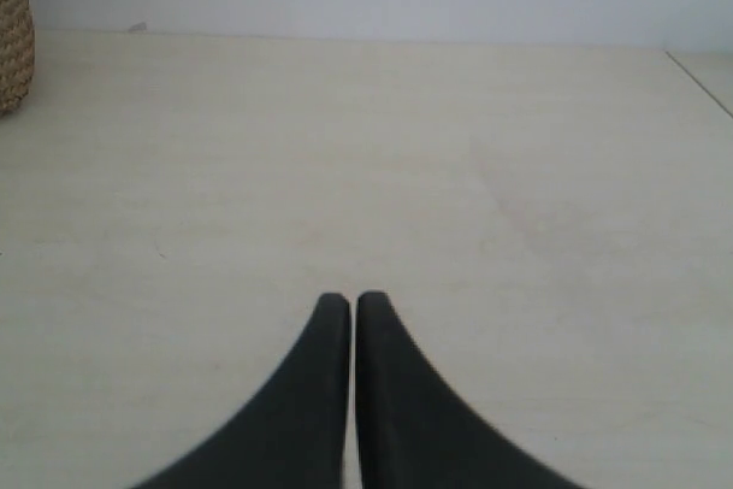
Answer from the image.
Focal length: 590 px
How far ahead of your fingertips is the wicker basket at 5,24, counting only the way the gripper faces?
35.9 centimeters
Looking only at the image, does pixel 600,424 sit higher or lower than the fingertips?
lower
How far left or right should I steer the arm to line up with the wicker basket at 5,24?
left 26.0 centimeters
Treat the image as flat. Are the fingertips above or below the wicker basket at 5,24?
below
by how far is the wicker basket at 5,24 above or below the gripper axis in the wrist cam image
up 2.1 centimeters
